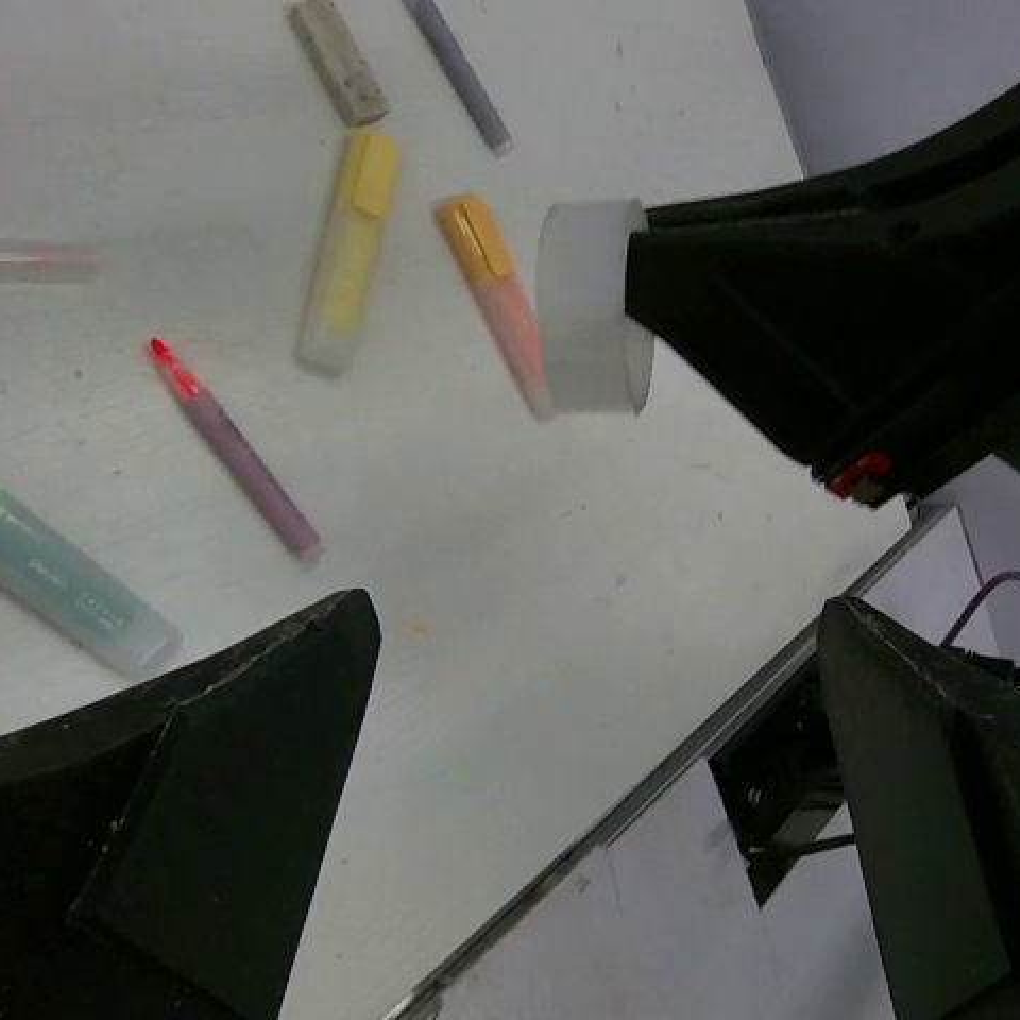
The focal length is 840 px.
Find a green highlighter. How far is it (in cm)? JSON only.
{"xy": [9, 547], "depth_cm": 27.8}
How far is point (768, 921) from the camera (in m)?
0.541
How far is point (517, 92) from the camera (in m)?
0.466
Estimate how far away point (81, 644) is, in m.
0.297
